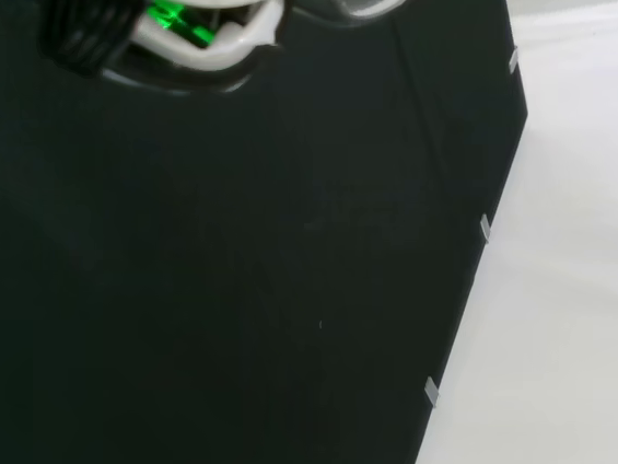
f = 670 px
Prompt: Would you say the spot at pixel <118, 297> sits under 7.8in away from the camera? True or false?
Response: false

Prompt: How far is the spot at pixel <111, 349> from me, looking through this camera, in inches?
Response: 15.4in

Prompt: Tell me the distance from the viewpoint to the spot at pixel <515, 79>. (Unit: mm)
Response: 1027mm

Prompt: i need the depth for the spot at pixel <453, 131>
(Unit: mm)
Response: 825mm

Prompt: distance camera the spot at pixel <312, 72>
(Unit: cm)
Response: 55.1cm

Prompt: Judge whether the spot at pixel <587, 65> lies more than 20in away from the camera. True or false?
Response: true

